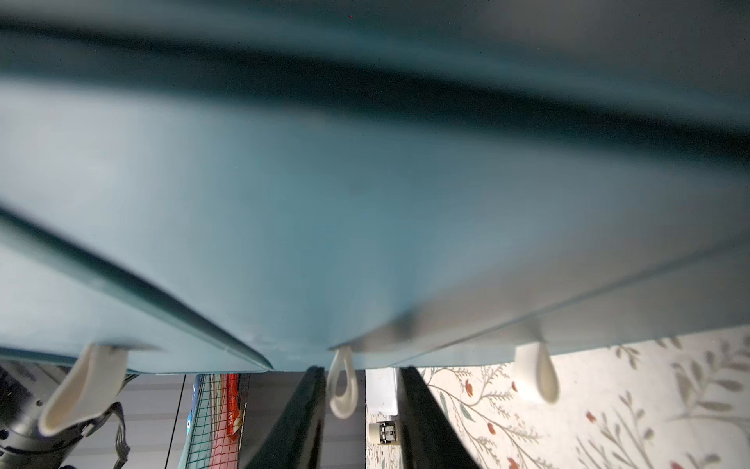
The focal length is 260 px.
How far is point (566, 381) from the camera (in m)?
0.130
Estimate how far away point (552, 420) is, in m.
0.138
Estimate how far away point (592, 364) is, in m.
0.119
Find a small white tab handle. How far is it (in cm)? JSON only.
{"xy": [87, 391], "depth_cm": 7.9}
